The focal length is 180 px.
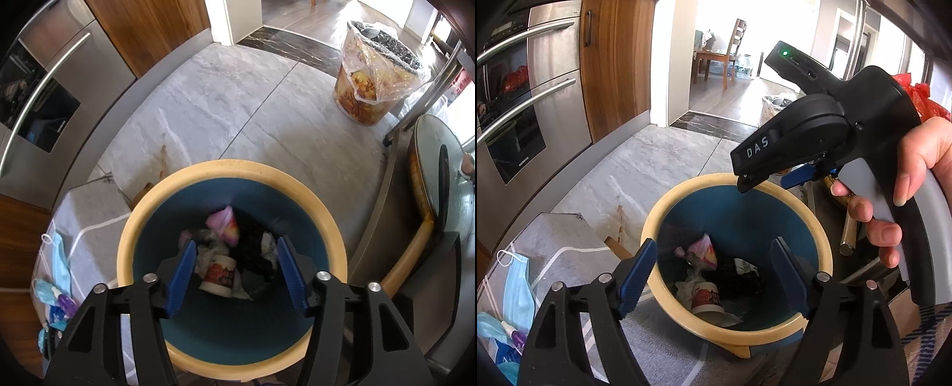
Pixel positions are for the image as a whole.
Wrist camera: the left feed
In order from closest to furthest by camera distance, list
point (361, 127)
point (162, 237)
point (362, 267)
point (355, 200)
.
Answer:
point (162, 237)
point (362, 267)
point (355, 200)
point (361, 127)

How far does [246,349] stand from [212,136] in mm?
500

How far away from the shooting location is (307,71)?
0.538 metres

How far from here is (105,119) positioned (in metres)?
0.480

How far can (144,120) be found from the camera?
1.822ft

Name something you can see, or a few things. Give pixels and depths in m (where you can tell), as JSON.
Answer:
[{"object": "grey cloth", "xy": [86, 214], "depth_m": 0.255}, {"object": "lidded pan", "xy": [440, 190]}, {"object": "lined waste basket", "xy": [377, 74]}, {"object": "pink wrapper", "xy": [224, 224]}]

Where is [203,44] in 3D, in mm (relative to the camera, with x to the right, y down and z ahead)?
(-156, -698, 613)

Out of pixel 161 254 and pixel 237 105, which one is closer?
pixel 161 254

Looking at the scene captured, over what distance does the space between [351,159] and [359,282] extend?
0.335 meters

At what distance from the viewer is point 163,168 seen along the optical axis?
0.497m

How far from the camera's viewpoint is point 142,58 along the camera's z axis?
0.442m

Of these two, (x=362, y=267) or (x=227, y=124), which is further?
(x=227, y=124)

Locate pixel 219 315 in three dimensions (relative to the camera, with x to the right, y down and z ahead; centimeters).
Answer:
(-3.1, 21.2, 27.6)

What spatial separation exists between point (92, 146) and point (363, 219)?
2.945 ft

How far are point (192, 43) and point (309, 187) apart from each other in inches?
29.56

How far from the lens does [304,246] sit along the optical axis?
211mm

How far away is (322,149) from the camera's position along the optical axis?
0.457 m

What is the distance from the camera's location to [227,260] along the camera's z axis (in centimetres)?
35.0
